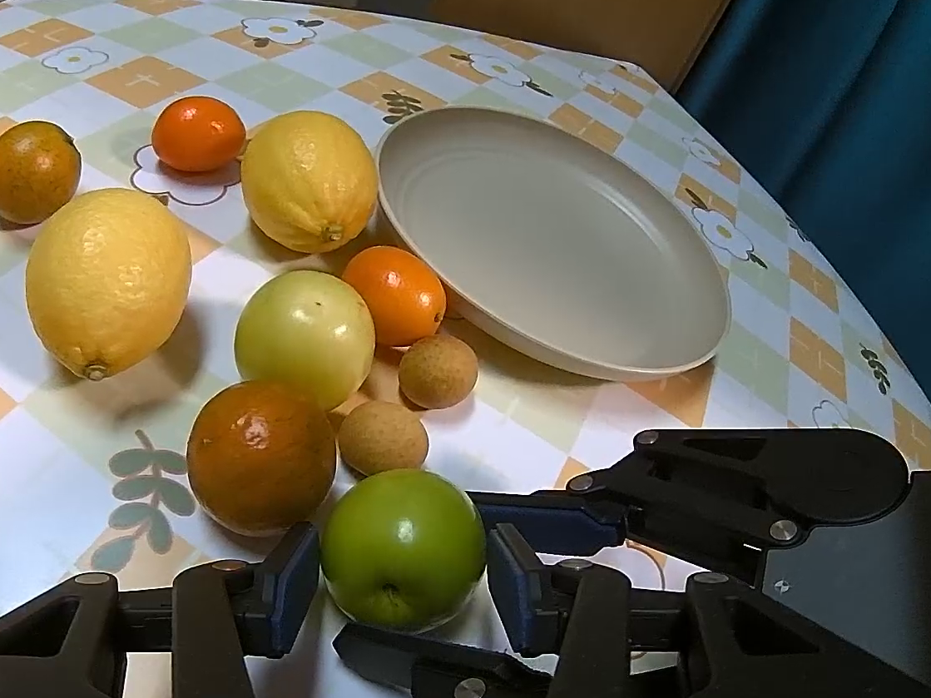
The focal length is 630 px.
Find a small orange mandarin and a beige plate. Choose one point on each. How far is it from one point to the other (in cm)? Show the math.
Small orange mandarin: pixel (403, 292), depth ~ 22.4 cm
Beige plate: pixel (564, 254), depth ~ 31.2 cm
Gap across the image ~ 9.1 cm
Depth gap = 31.2 - 22.4 = 8.8 cm
Distance = sqrt(gap across the image**2 + depth gap**2) = sqrt(9.1**2 + 8.8**2) = 12.7 cm
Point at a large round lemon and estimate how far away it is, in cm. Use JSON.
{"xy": [111, 258], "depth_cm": 17.0}
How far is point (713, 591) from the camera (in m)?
0.091
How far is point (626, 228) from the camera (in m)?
0.344
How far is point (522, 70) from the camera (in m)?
0.480
